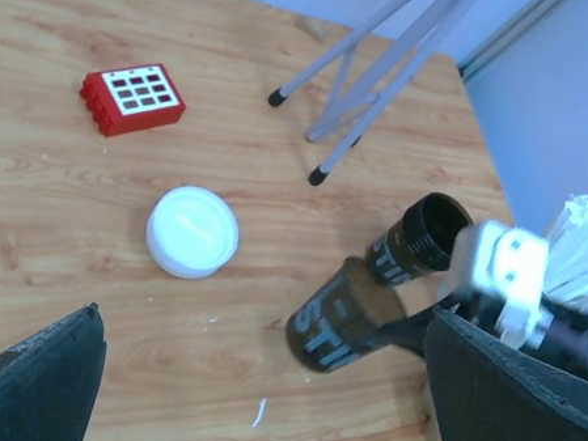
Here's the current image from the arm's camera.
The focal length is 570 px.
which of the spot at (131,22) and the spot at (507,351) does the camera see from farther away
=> spot at (131,22)
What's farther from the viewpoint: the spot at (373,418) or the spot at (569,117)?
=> spot at (569,117)
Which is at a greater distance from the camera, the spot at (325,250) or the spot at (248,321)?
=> spot at (325,250)
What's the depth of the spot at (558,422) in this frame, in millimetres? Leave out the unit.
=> 83
